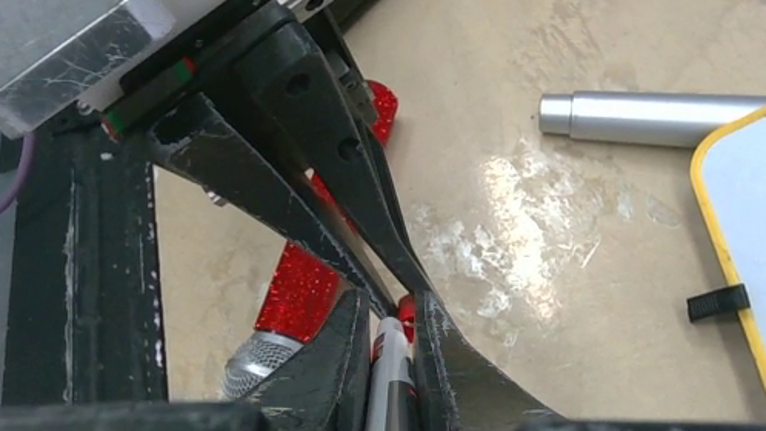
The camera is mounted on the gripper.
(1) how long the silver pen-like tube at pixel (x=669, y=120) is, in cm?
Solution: 11.3
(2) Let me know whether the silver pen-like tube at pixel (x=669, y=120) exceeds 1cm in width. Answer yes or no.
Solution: Yes
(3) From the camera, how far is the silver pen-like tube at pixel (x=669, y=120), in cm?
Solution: 36.6
